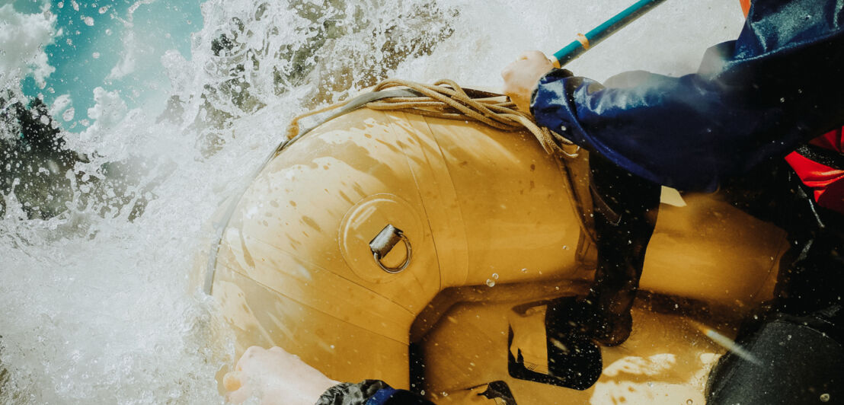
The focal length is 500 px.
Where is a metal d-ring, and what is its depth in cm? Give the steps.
Pixel: (388, 246)
Opposite edges: (387, 224), (394, 273)
Apparent span = sqrt((394 - 387)^2 + (273 - 224)^2) = 49 px
Actual span ≈ 9.0 cm
Depth = focal length * actual span / apparent span = 500 * 9.0 / 49 = 91.8 cm
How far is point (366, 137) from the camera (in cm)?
97.1
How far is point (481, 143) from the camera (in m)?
0.996
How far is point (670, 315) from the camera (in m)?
1.126
